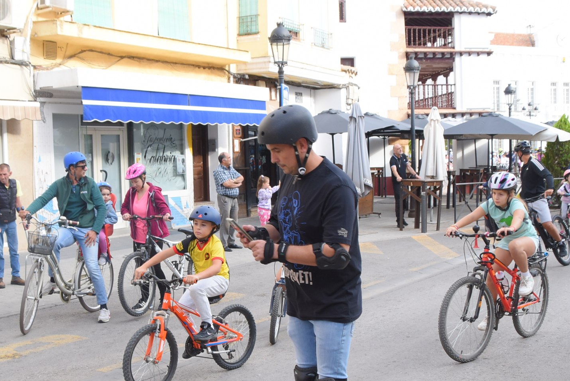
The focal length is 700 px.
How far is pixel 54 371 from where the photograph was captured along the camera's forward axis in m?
6.02

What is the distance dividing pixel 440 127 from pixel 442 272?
22.1ft

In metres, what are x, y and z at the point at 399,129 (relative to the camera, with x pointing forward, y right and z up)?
(20.63, 3.35, 1.78)

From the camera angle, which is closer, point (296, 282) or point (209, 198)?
point (296, 282)

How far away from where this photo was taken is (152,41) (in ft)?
50.6

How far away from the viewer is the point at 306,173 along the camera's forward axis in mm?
3437

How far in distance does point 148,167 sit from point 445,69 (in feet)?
72.5

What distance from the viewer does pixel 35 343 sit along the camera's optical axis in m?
7.00

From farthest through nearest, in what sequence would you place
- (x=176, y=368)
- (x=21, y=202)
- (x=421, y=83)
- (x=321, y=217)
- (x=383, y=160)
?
(x=421, y=83), (x=383, y=160), (x=21, y=202), (x=176, y=368), (x=321, y=217)

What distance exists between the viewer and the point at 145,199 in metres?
8.13

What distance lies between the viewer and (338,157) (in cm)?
2501

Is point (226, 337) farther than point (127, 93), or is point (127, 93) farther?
point (127, 93)

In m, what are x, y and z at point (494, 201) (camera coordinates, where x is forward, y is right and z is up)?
(6.84, 2.04, -0.11)

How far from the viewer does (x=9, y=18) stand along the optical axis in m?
12.5

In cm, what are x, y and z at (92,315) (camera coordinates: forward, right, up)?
(825, -232, -150)

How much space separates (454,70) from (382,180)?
11.6m

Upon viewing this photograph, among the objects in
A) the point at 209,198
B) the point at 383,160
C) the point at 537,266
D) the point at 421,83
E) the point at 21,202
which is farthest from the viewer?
the point at 421,83

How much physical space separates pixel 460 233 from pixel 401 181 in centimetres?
1019

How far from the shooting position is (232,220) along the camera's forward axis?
10.7 ft

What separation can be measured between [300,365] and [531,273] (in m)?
4.05

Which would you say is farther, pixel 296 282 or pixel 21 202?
pixel 21 202

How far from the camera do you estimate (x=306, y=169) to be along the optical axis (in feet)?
11.3

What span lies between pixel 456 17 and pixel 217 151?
1921 centimetres
